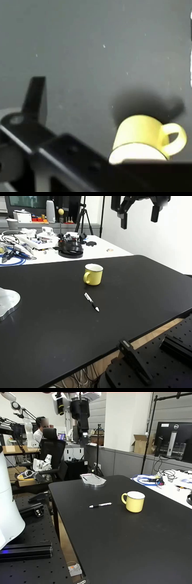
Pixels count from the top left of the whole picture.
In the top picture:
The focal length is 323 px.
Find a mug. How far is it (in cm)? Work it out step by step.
Position in the image: (141, 129)
Edge pixels: (114, 140), (186, 135)
Apparent size = √((186 - 114)² + (140 - 135)²) = 72 px
Actual size ≈ 11.2 cm
Distance from the camera = focal length × actual size / apparent size = 323 × 11.2 / 72 = 50.2 cm
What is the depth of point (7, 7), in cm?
53.8
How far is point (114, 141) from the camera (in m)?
0.590
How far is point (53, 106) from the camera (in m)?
0.594
